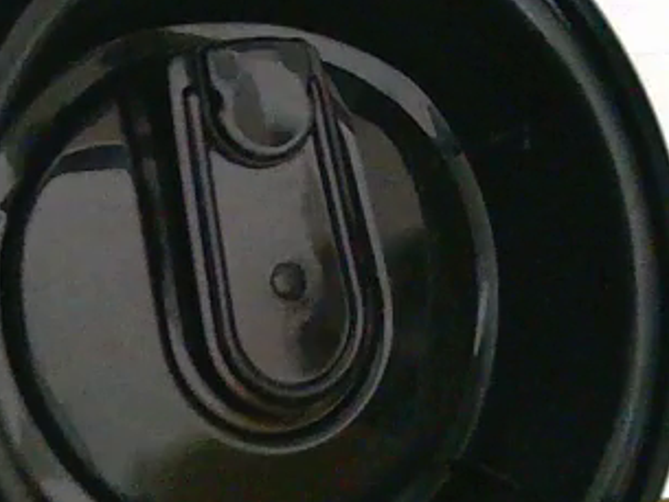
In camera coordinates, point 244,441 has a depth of 103 mm.
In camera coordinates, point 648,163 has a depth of 105 mm.
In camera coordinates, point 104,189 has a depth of 96 mm.
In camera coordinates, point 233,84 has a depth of 97 mm.
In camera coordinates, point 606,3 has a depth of 157 mm.
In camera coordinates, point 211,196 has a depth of 98 mm.
